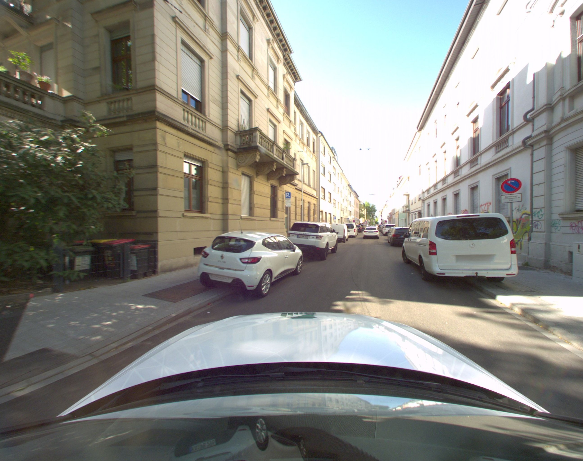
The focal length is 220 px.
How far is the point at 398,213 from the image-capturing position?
52790 mm

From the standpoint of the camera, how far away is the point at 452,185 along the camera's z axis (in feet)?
51.7

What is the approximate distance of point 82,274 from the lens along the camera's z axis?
500 centimetres

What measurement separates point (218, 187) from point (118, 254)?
4328mm

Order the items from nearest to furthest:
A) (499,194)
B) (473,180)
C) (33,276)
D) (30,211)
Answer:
1. (30,211)
2. (33,276)
3. (499,194)
4. (473,180)

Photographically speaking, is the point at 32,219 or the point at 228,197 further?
the point at 228,197

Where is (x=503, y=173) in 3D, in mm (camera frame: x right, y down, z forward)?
(8976, -2366, 9402)

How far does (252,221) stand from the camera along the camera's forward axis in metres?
11.3

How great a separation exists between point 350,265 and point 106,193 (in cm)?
808

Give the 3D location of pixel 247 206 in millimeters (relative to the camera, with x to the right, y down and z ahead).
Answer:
(-2476, -1136, 11225)

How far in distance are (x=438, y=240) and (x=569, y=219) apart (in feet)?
13.7

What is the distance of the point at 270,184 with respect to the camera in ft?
43.8

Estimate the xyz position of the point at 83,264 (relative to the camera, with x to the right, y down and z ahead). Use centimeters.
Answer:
(-571, 93, 588)

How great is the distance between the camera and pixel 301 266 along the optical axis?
7798 mm

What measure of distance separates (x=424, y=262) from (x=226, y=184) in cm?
785

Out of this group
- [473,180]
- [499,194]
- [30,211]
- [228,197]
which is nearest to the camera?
[30,211]

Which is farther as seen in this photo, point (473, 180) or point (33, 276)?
point (473, 180)

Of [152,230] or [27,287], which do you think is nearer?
[27,287]

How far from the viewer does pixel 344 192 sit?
2001 inches

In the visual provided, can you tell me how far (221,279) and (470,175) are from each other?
14742 millimetres

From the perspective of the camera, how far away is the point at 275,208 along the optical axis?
14250 millimetres

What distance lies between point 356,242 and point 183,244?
1557 cm

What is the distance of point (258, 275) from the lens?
190 inches
